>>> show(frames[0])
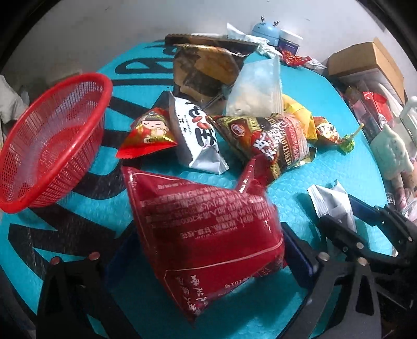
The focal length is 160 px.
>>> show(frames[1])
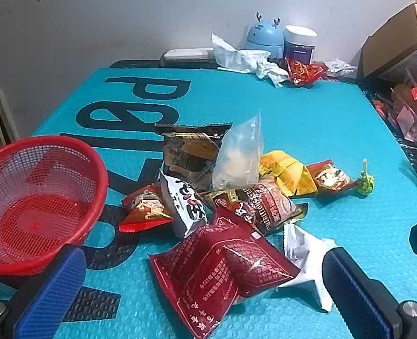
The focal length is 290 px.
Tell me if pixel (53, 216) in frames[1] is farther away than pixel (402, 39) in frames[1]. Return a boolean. false
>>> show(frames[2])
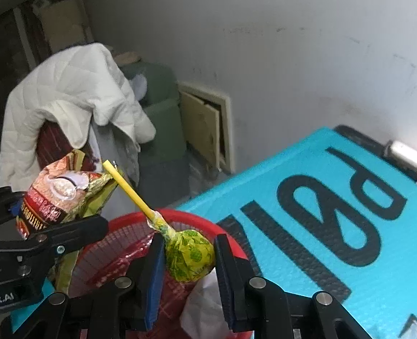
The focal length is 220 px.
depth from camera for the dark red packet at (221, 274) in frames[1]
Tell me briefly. 19.5 cm, roughly.
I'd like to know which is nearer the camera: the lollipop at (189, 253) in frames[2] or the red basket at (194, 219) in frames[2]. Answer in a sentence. It's the lollipop.
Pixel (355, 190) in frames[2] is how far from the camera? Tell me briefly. Depth: 27.9 cm.
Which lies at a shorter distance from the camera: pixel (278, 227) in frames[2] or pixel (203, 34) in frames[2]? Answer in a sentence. Pixel (278, 227) in frames[2] is nearer.
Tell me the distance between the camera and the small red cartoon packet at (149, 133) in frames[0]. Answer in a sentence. It's roughly 10.9 cm from the lens.
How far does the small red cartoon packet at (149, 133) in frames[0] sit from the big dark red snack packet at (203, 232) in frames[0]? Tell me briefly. roughly 8.1 cm
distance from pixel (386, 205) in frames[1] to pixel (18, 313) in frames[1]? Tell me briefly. Around 36.8 cm.
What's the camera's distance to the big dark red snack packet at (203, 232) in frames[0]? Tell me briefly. Around 6.6 cm.
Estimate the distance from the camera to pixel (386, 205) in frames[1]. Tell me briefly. 30.5 cm.
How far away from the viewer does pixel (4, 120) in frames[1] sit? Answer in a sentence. That's 79.3 cm.
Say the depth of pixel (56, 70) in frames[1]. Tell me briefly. Close to 69.0 cm.
